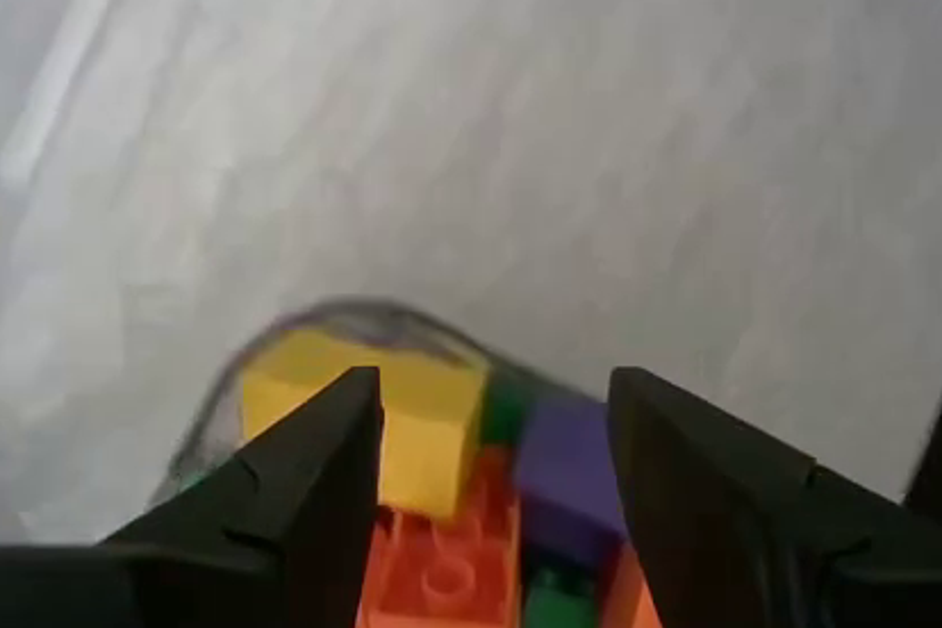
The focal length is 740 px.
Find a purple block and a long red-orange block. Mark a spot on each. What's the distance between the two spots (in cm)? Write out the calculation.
Purple block: at (572, 524), depth ~ 19.2 cm
Long red-orange block: at (440, 585), depth ~ 17.3 cm
Difference across the image ~ 3.6 cm
Depth difference = 19.2 - 17.3 = 1.9 cm
Distance = sqrt(difference across the image**2 + depth difference**2) = sqrt(3.6**2 + 1.9**2) = 4.1 cm
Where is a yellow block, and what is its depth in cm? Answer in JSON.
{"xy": [431, 390], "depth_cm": 19.2}
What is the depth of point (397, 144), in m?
0.245
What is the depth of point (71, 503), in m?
0.228
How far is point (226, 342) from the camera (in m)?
0.236
